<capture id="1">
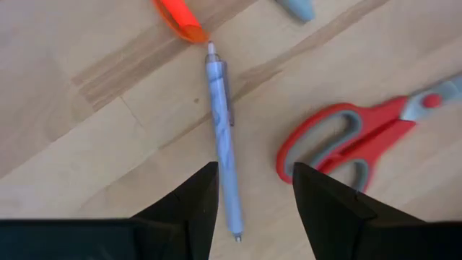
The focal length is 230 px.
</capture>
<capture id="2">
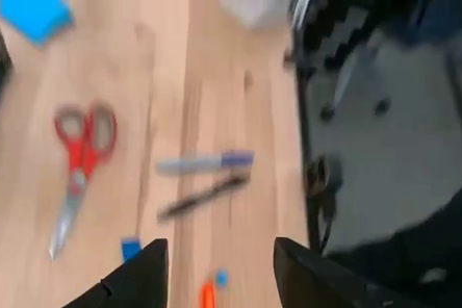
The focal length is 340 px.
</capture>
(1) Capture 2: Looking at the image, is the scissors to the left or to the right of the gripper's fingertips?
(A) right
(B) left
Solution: B
